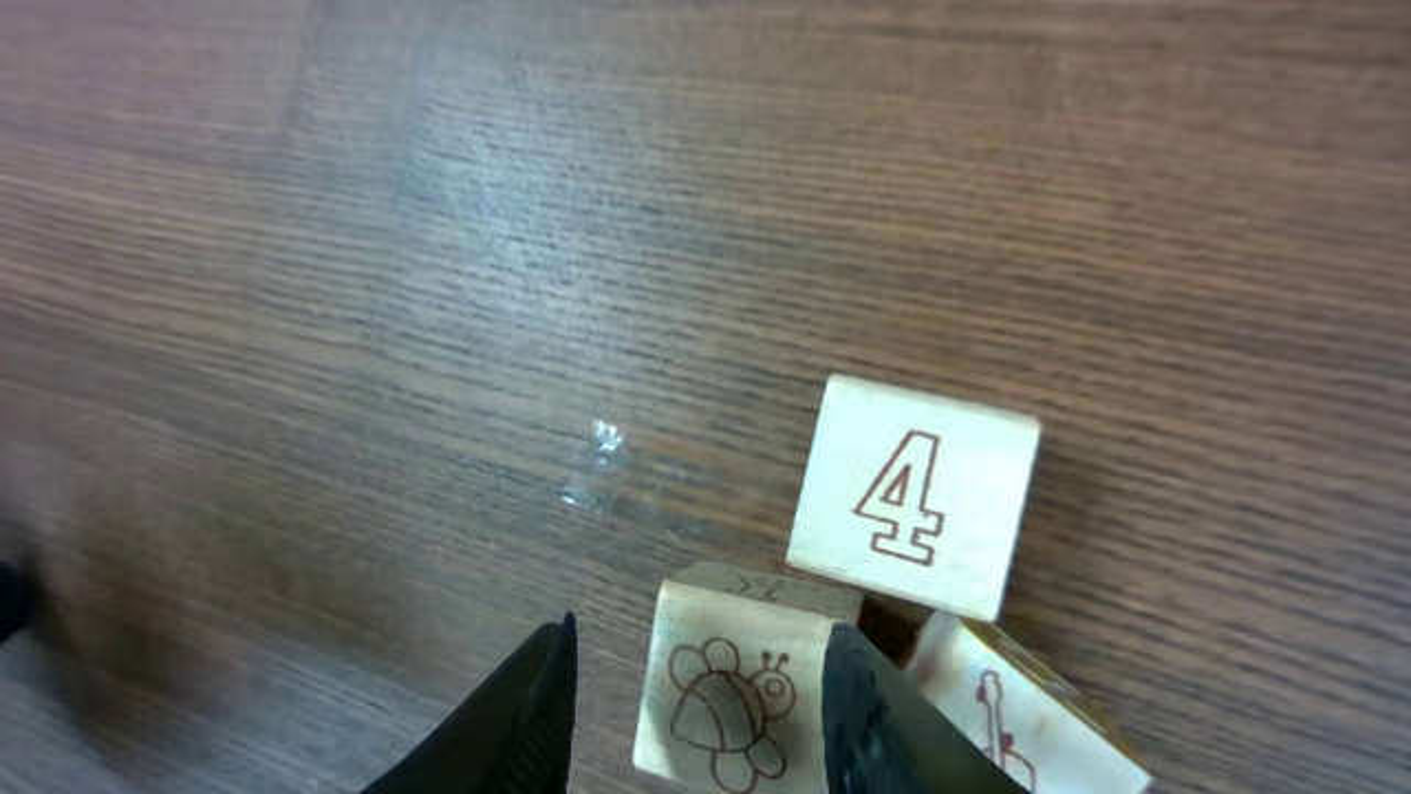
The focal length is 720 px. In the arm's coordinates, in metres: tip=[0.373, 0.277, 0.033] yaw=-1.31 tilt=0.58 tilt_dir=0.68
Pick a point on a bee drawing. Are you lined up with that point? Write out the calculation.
Bee drawing: at (728, 704)
Where the gripper would land: (719, 635)
Offset right in the image ≈ 0.002 m
Offset up in the image ≈ -0.010 m
Image right, in the arm's axes = (cos(yaw), sin(yaw)) = (cos(-1.31), sin(-1.31)) = (0.258, -0.966)
Image up, in the arm's axes = (-sin(yaw), cos(yaw)) = (0.966, 0.258)
Move = offset right × image right + offset up × image up = 0.002 × (0.258, -0.966) + (-0.010) × (0.966, 0.258) = (-0.009, -0.005) m
Target = tip + move = (0.373, 0.277) + (-0.009, -0.005) = (0.364, 0.272) m
Distance to move = √((-0.009)² + (-0.005)²) = 0.010 m
Lined up (within 0.02 m)? 0.010 < 0.02, so yes
